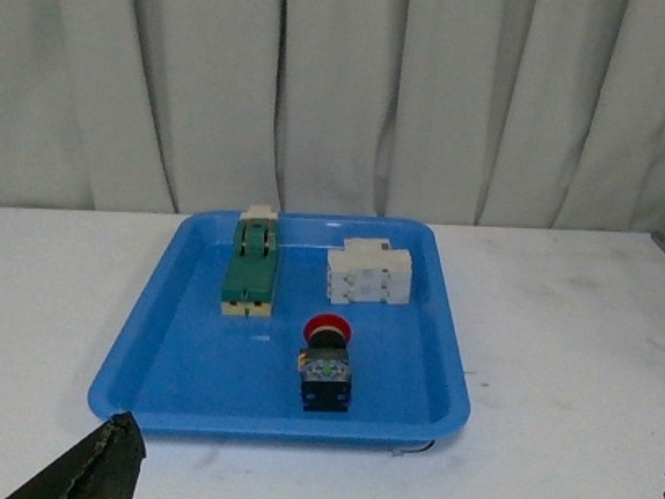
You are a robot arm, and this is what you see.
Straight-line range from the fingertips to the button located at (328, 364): 376 mm.
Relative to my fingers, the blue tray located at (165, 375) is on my left.
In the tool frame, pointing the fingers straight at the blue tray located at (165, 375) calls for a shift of 141 mm to the left and 247 mm down.
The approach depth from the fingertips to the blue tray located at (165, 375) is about 329 mm.
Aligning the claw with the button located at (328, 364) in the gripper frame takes 13 mm to the left and 218 mm down.
